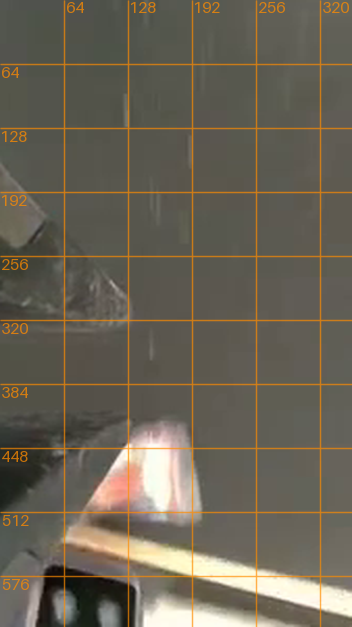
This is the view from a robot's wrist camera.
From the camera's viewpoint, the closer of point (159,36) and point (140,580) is point (159,36).
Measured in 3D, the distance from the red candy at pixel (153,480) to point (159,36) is 0.17 m.
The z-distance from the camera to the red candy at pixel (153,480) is 0.27 m.
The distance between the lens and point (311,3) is 0.19 m.
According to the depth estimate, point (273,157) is 0.21 m from the camera.
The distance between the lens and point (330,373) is 0.25 m.
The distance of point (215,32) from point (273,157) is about 0.04 m.
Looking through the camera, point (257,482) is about 0.28 m away.
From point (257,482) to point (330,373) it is 0.06 m.
